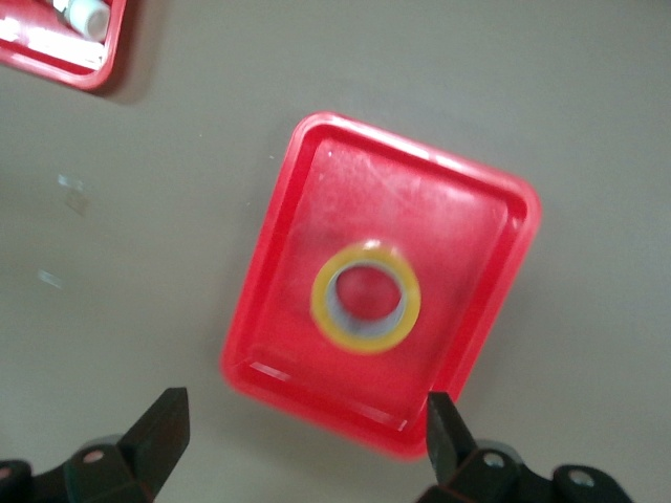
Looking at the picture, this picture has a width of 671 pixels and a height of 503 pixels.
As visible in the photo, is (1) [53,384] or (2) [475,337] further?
(1) [53,384]

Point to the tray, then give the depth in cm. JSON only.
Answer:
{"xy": [315, 200], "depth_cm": 45.3}

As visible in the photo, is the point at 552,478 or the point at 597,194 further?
the point at 597,194

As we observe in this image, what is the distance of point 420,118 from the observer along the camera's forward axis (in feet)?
1.39

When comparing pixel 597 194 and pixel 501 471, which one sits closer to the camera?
pixel 501 471

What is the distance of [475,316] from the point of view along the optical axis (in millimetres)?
434

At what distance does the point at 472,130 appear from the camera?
0.42m

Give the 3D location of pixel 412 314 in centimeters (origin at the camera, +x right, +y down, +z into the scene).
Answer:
(8.1, 6.7, 44.4)

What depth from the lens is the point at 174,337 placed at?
51.0 cm

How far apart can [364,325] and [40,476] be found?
374mm

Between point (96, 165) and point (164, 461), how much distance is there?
46.4 centimetres

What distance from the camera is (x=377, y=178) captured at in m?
0.44

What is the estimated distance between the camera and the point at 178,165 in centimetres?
47.3

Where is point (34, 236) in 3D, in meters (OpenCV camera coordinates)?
(-0.391, -0.022, 0.517)

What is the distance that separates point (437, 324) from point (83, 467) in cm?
39.6

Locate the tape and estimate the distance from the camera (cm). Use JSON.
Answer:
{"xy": [326, 308], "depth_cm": 45.6}

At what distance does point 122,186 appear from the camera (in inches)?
19.21

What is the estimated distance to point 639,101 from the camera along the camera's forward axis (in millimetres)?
390

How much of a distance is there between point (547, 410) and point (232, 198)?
432 mm
